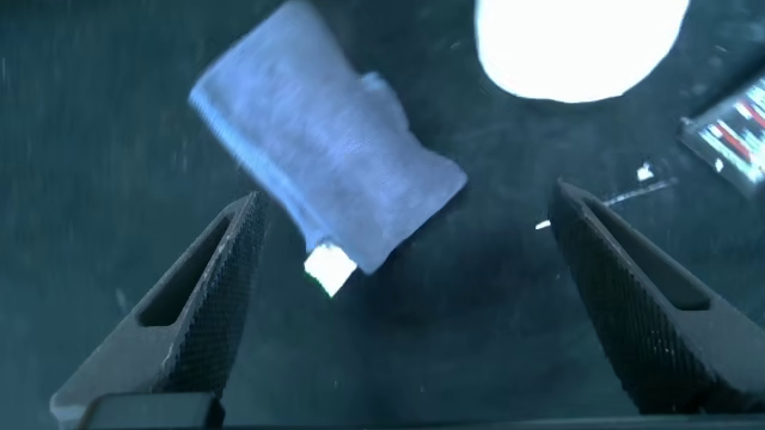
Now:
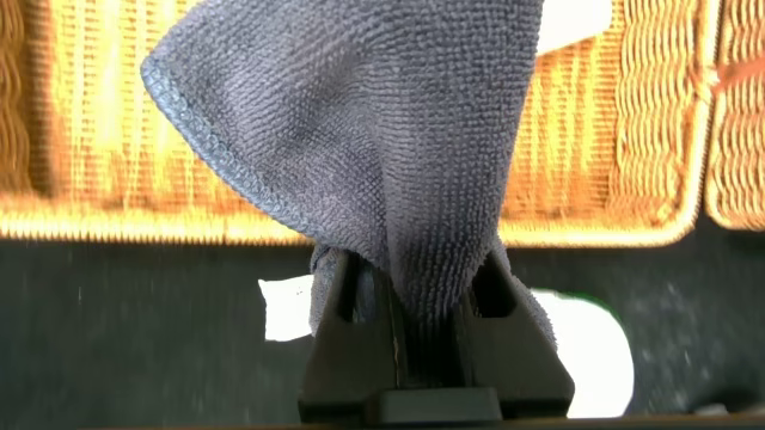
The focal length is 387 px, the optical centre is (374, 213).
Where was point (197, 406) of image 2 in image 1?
[180, 164]
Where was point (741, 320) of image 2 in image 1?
out of view
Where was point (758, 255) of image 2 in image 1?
out of view
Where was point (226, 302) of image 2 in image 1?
[164, 36]
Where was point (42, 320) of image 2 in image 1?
out of view
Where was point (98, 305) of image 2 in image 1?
[28, 74]
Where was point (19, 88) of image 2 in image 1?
out of view
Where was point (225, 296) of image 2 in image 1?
[160, 29]
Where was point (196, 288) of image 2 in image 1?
[125, 27]
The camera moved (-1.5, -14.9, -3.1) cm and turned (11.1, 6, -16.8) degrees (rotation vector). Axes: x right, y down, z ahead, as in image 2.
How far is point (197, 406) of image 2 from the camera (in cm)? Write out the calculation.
Match in image 1: (180, 164)
Lens distortion: small
Corrected for the turn = (180, 164) rotated by (-11.1, -6, 16.8) degrees = (144, 176)
Parallax in y = 176 − 406 = -230 px
Pixels from centre = 176 − 213 = -37 px
Depth = (focal length × move down − pixels from centre × move ahead) ÷ parallax = (387 × (-14.9) − (-37) × (-3.1)) ÷ (-230) = (-5766.3 − 114.7) ÷ (-230) = -5881 ÷ (-230) = 25.6 cm
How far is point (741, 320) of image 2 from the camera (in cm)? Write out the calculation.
Match in image 1: out of view, so can't triangulate
Depth by eye ≈ 32.3 cm
